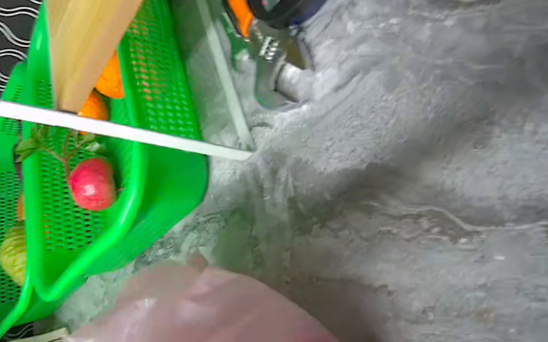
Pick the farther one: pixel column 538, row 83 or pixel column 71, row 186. pixel column 71, row 186
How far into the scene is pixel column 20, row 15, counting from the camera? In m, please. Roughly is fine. around 0.57 m
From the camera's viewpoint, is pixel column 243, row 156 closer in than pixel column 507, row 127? no
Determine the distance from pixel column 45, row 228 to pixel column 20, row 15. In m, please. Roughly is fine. around 0.31 m
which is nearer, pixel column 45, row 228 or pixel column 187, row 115 pixel column 187, row 115
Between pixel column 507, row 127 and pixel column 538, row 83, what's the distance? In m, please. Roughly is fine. around 0.02 m
